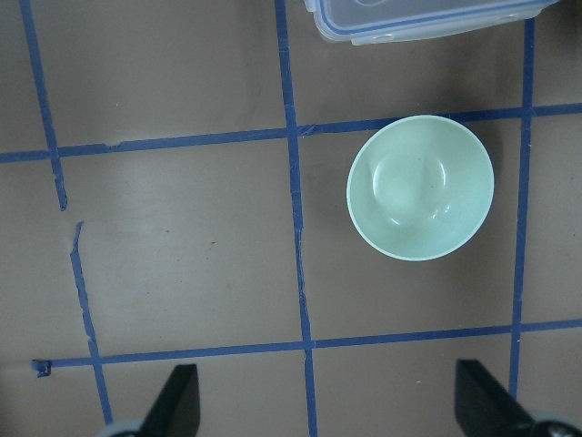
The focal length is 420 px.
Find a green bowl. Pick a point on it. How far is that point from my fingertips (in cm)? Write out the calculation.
Where the fingertips would meet: at (323, 371), depth ~ 16.0 cm
Green bowl: at (421, 182), depth ~ 44.0 cm
Forward = object depth - fingertip depth = 44.0 - 16.0 = 28.0 cm
Right of the fingertips ~ 12.2 cm
Down from the fingertips ~ -9.5 cm
Straight-line distance = sqrt(forward**2 + right**2 + down**2) = sqrt(28.0**2 + 12.2**2 + (-9.5)**2) = 32.0 cm
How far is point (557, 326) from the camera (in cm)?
48.3
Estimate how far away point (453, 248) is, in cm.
40.4
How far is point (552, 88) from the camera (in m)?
0.421
